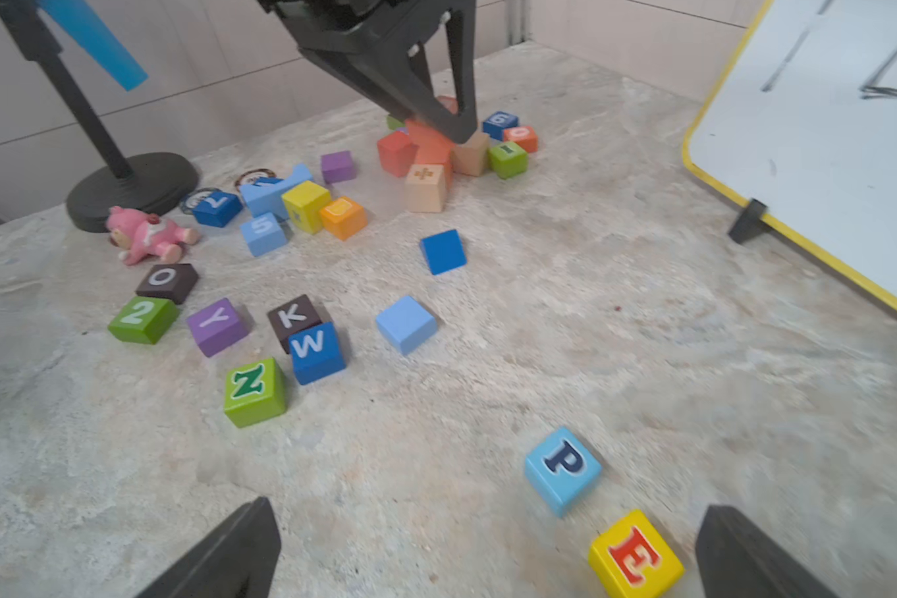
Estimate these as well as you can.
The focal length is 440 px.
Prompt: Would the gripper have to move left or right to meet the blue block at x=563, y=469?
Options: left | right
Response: right

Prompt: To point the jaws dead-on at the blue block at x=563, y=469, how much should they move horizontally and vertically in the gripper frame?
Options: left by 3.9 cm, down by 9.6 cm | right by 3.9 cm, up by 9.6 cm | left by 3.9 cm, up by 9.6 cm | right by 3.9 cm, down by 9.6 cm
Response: right by 3.9 cm, down by 9.6 cm

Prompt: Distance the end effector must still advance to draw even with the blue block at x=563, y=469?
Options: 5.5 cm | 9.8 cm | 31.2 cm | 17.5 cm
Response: 9.8 cm

